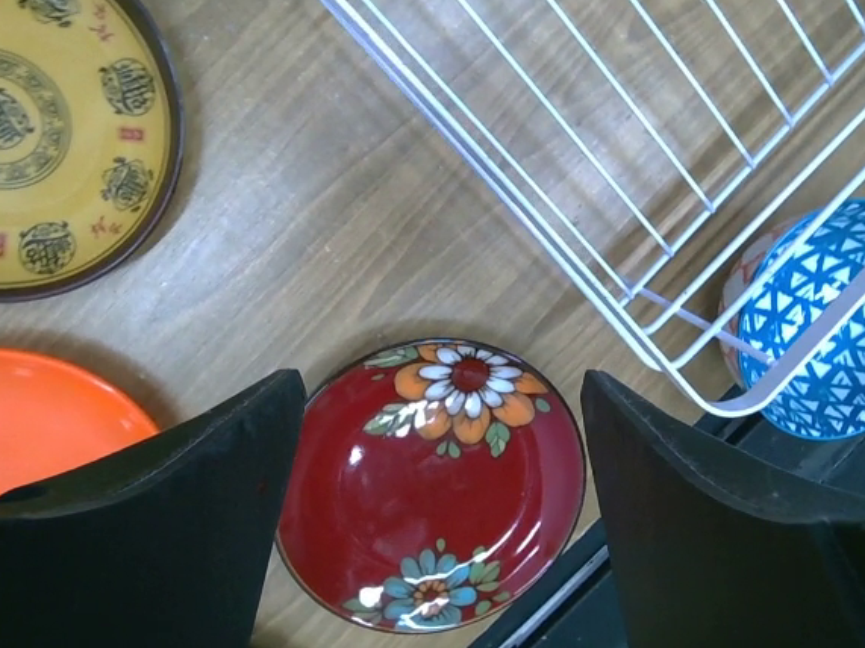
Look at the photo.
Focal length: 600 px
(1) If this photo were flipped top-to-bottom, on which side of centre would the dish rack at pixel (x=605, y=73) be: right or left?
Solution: Right
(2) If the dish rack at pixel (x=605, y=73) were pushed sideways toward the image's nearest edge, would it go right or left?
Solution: Right
